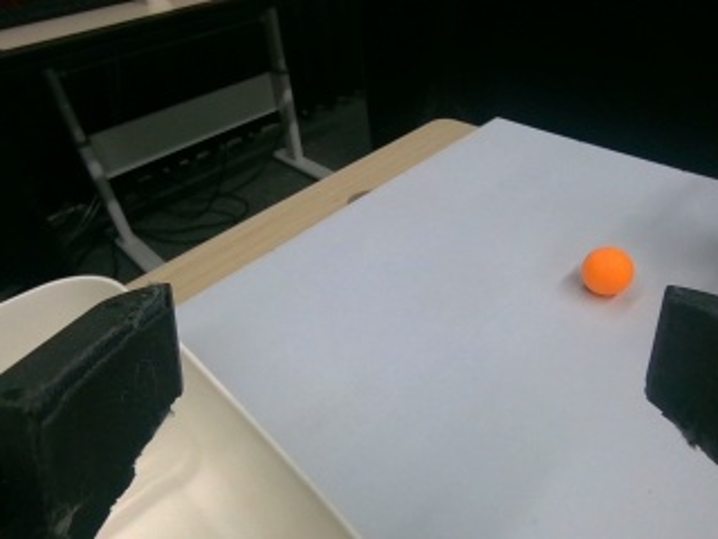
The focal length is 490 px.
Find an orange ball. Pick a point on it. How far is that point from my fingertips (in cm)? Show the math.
Where the fingertips would meet: pixel (414, 297), depth ≈ 11.2 cm
Orange ball: pixel (606, 266), depth ≈ 38.9 cm
Forward = object depth − fingertip depth = 38.9 − 11.2 = 27.7 cm
Right of the fingertips ≈ 18.1 cm
Down from the fingertips ≈ -0.9 cm
Straight-line distance = √(forward² + right² + down²) = √(27.7² + 18.1² + (-0.9)²) = 33.1 cm
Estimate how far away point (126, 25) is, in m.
1.005
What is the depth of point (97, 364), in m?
0.063
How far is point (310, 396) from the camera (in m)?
0.353
